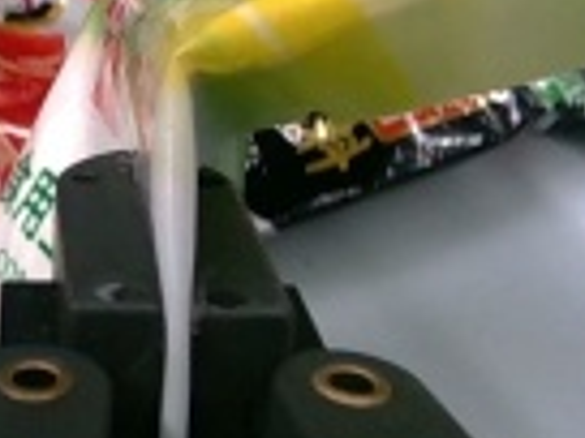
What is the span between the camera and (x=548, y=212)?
276 mm

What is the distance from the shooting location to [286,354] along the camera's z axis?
0.260ft

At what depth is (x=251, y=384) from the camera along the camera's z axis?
79 mm

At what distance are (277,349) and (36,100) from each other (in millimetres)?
197

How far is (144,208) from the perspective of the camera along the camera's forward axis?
3.59 inches

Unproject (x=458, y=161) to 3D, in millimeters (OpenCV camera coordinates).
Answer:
(41, -15, 261)

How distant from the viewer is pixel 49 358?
0.229ft

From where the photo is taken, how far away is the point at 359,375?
2.94 inches

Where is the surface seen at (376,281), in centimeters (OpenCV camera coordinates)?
(2.0, 1.6, 26.2)

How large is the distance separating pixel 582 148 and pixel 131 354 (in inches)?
9.22

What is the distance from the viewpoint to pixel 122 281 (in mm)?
80

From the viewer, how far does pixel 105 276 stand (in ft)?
0.261

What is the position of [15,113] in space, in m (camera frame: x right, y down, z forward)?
(-0.076, -0.029, 0.250)

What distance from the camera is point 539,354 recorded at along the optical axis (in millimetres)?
250
